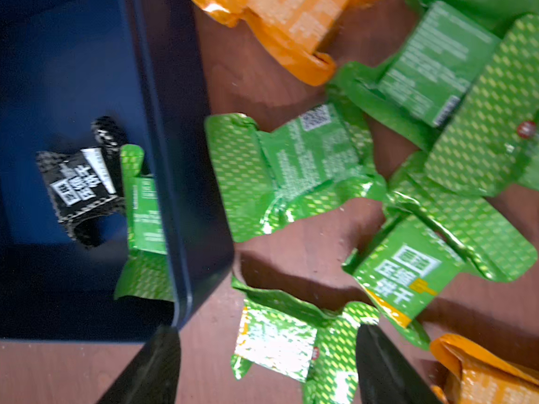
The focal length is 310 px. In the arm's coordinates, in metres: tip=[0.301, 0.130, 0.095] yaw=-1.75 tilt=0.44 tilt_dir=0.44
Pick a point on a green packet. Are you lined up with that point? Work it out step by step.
Green packet: pixel (286, 349)
Where the gripper would land: (315, 250)
Offset right in the image ≈ -0.012 m
Offset up in the image ≈ -0.046 m
Image right, in the arm's axes = (cos(yaw), sin(yaw)) = (cos(-1.75), sin(-1.75)) = (-0.178, -0.984)
Image up, in the arm's axes = (-sin(yaw), cos(yaw)) = (0.984, -0.178)
Move = offset right × image right + offset up × image up = -0.012 × (-0.178, -0.984) + (-0.046) × (0.984, -0.178) = (-0.043, 0.020) m
New position = tip + move = (0.301, 0.130) + (-0.043, 0.020) = (0.258, 0.150) m
Distance to move = √((-0.043)² + 0.020²) = 0.047 m
Lined up (within 0.02 m)? 0.047 ≥ 0.02, so no
